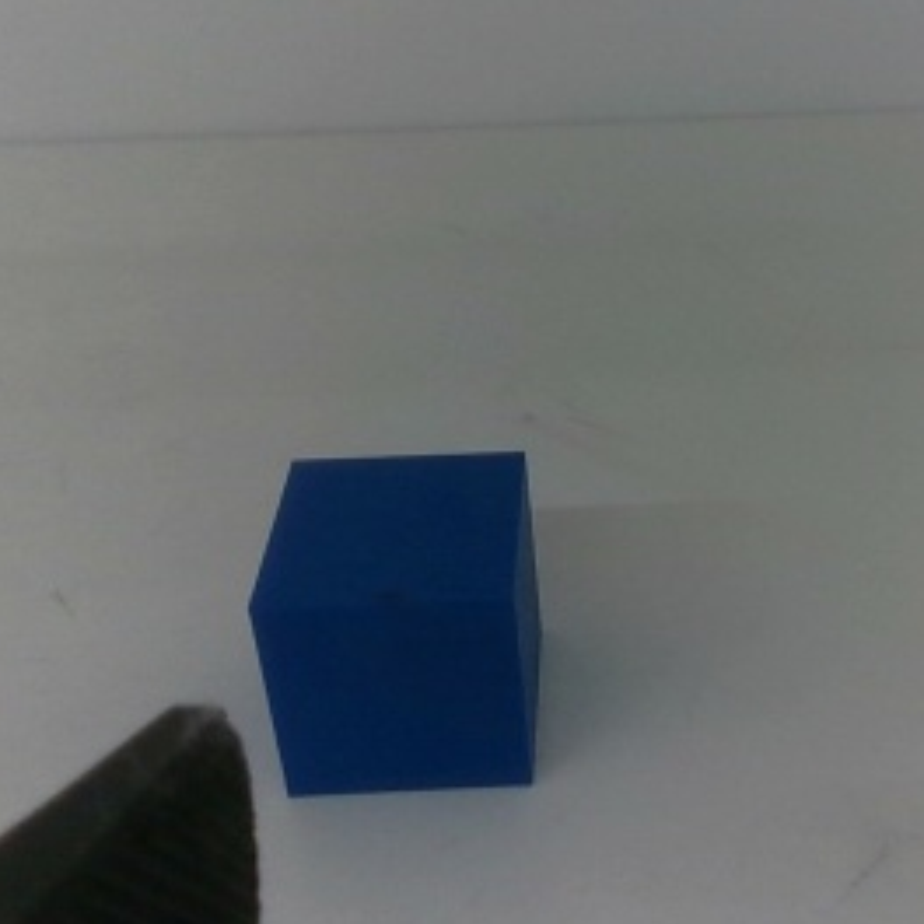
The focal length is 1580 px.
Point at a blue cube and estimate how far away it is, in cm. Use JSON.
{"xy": [397, 614], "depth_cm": 29.7}
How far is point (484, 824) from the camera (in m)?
0.315
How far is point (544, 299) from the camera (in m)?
0.505
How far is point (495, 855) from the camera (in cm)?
30.9
